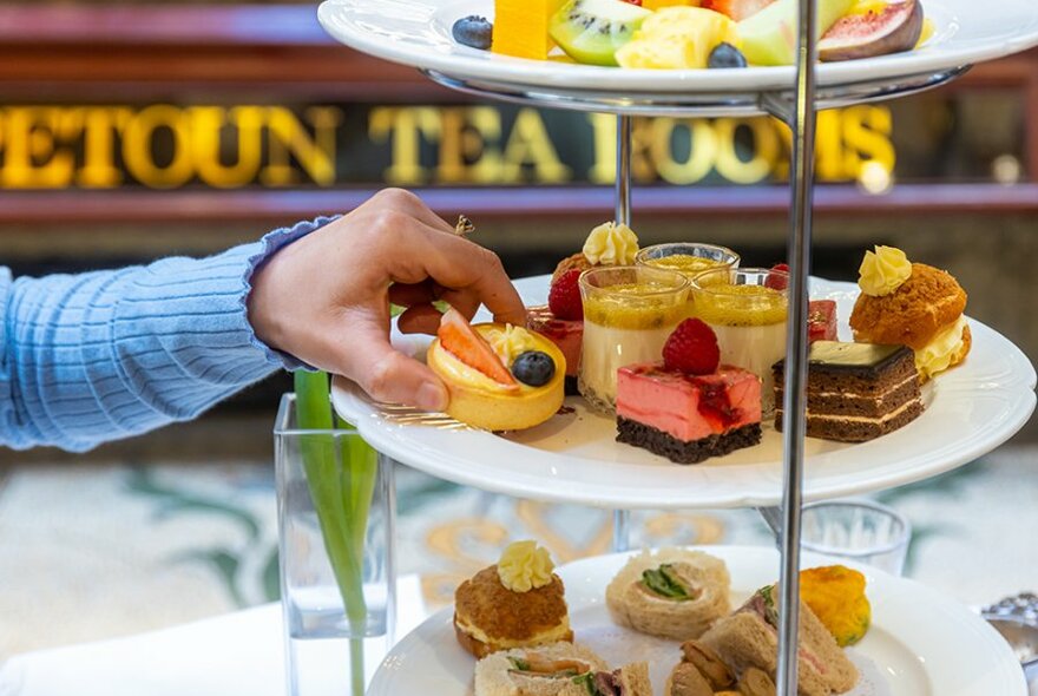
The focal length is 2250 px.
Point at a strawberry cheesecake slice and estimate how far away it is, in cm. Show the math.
Location: (688, 400)
Endpoints: (617, 398), (760, 404)
Apparent span = sqrt((760 - 617)^2 + (404 - 398)^2) = 143 px
Real span: about 5.3 cm
Distance = focal length * real span / apparent span = 2250 * 5.3 / 143 = 83.4 cm
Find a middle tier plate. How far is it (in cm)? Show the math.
Location: (723, 479)
Endpoints: (374, 446), (1030, 413)
Apparent span = sqrt((1030 - 374)^2 + (446 - 413)^2) = 657 px
Real span: about 23.5 cm
Distance = focal length * real span / apparent span = 2250 * 23.5 / 657 = 80.5 cm
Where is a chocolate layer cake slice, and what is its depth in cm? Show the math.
Location: (855, 391)
Endpoints: (775, 395), (918, 386)
Apparent span = sqrt((918 - 775)^2 + (395 - 386)^2) = 143 px
Real span: about 5.4 cm
Distance = focal length * real span / apparent span = 2250 * 5.4 / 143 = 85.0 cm
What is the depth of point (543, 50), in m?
0.813
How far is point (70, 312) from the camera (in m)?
1.100
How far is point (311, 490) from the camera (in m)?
0.950
